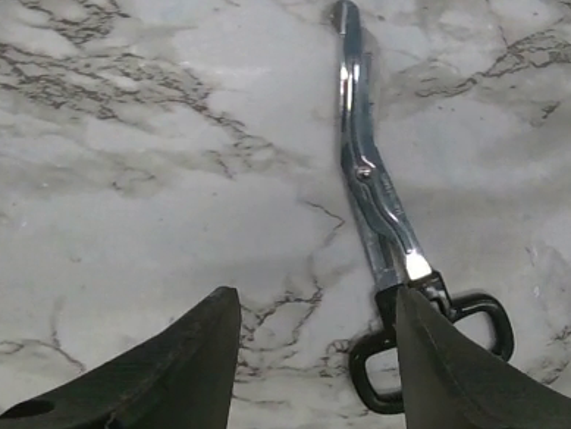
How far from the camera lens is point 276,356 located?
214 mm

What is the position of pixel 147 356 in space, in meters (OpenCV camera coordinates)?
(-0.023, 0.024, 0.100)

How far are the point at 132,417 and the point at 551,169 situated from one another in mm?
177

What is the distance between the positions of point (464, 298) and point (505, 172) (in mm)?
49

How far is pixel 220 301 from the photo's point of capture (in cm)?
13.4

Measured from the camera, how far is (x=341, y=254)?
20.6cm

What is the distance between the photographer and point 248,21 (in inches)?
7.54

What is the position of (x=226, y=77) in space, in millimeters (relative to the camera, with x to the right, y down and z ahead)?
(-19, -46, 195)

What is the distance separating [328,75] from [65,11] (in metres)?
0.086

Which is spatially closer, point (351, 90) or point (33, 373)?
point (351, 90)

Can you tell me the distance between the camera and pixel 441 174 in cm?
20.1

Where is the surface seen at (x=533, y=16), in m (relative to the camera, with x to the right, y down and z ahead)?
(0.085, -0.068, 0.191)

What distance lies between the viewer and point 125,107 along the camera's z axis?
197mm

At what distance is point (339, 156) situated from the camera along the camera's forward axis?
0.655ft

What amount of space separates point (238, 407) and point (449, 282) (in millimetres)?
92

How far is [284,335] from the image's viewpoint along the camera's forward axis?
0.212 meters

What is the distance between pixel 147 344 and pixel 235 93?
4.34 inches

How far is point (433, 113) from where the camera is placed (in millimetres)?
197

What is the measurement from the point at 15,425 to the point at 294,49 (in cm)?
15.3
